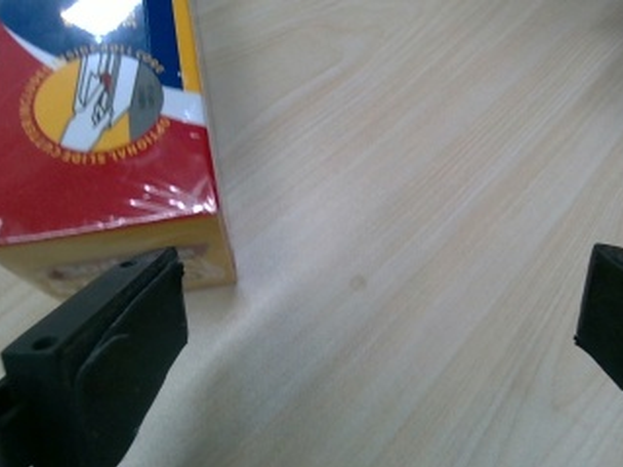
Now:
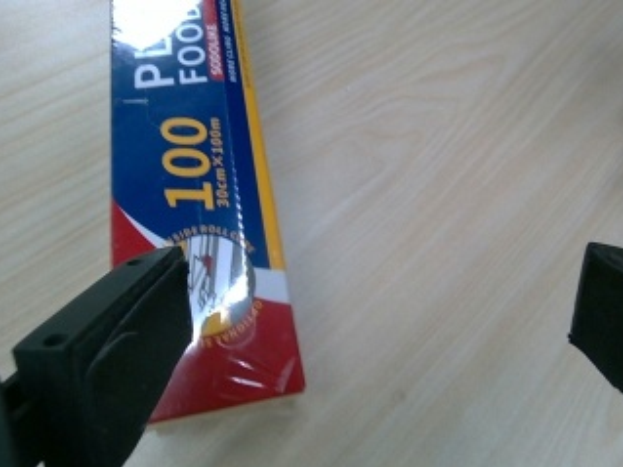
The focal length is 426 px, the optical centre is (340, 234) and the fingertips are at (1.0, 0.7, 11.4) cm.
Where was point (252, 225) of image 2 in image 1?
[163, 44]
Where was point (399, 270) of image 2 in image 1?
[358, 156]
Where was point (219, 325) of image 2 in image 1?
[117, 139]
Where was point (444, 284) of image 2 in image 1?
[410, 170]
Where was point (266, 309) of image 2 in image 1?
[175, 129]
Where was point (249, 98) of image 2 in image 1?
out of view
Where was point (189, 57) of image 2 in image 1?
out of view
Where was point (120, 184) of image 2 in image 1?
[4, 1]
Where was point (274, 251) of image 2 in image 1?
[189, 73]
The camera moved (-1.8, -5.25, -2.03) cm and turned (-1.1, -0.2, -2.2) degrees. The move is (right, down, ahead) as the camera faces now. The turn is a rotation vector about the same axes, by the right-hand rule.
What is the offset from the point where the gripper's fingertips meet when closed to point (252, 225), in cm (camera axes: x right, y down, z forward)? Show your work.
In image 1: (163, 44)
Lens distortion: small
Corrected for the turn = (163, 44) rotated by (1.1, 0.2, 2.2) degrees = (171, 28)
Disparity in y = 28 − 225 = -197 px
Pixels from centre = 28 − 234 = -206 px
Depth = (focal length × move down − pixels from centre × move ahead) / disparity = (426 × (-5.25) − (-206) × (-2.03)) / (-197) = (-2236.5 − 418.18) / (-197) = -2654.68 / (-197) = 13.5 cm
Right of the camera = (x − centre x) × depth / focal length = (252 − 340) × 13.5 / 426 = -2.8 cm
Down from the camera = (y − centre y) × depth / focal length = (225 − 234) × 13.5 / 426 = -0.3 cm
From the fingertips = (right, down, depth) − fingertips = (-2.8, -0.3, 13.5) − (1.0, 0.7, 11.4) = (-3.8, -1.0, 2.1) cm
Between the fingers? no
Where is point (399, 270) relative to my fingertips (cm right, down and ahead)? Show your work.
In image 1: (358, 156)
Lens distortion: small
Corrected for the turn = (358, 156) rotated by (1.1, 0.2, 2.2) degrees = (363, 148)
Disparity in y = 148 − 270 = -122 px
Pixels from centre = 148 − 234 = -86 px
Depth = (focal length × move down − pixels from centre × move ahead) / disparity = (426 × (-5.25) − (-86) × (-2.03)) / (-122) = (-2236.5 − 174.58) / (-122) = -2411.08 / (-122) = 19.8 cm
Right of the camera = (x − centre x) × depth / focal length = (399 − 340) × 19.8 / 426 = 2.7 cm
Down from the camera = (y − centre y) × depth / focal length = (270 − 234) × 19.8 / 426 = 1.7 cm
From the fingertips = (right, down, depth) − fingertips = (2.7, 1.7, 19.8) − (1.0, 0.7, 11.4) = (1.7, 1.0, 8.4) cm
Between the fingers? no
